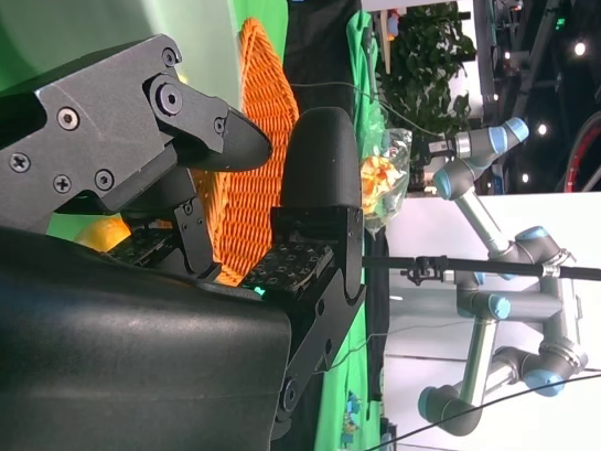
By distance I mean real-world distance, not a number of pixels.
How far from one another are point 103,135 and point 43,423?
60 mm

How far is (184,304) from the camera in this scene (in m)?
0.082

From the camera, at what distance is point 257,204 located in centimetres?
55.1

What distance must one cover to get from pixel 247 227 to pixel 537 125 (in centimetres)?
576.1

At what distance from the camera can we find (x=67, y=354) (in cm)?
6.3

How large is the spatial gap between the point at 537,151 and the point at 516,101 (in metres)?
0.672

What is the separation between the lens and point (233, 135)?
0.448ft

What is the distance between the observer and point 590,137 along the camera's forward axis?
15.911ft

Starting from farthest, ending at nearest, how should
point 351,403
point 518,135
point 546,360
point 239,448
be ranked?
point 546,360 → point 518,135 → point 351,403 → point 239,448

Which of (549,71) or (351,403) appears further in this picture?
(549,71)

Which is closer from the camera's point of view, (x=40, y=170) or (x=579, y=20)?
(x=40, y=170)

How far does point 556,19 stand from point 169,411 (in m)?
6.351

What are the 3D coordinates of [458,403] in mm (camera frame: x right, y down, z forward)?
(502, 566, 1375)

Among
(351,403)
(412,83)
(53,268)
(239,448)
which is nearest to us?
(53,268)

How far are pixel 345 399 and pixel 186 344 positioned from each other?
92.6 cm

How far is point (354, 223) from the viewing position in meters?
0.148

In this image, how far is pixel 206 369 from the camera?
8.3cm

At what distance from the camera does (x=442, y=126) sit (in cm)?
451.6

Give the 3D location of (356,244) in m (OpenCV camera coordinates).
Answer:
(0.020, 0.007, 0.151)

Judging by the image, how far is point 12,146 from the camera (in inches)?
3.08

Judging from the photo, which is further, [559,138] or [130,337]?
[559,138]

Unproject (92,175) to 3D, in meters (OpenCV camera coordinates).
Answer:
(-0.046, -0.011, 0.093)

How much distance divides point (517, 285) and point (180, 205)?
1.788 metres
